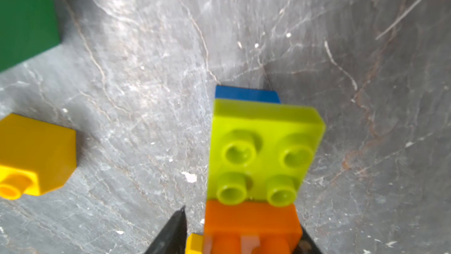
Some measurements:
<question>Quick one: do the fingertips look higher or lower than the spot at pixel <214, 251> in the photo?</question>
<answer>higher</answer>
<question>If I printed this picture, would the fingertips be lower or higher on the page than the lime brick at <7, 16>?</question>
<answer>lower</answer>
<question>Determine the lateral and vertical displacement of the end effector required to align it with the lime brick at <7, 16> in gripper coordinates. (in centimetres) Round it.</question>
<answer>left: 8, then up: 8</answer>
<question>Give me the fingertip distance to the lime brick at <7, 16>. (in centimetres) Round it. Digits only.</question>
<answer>11</answer>
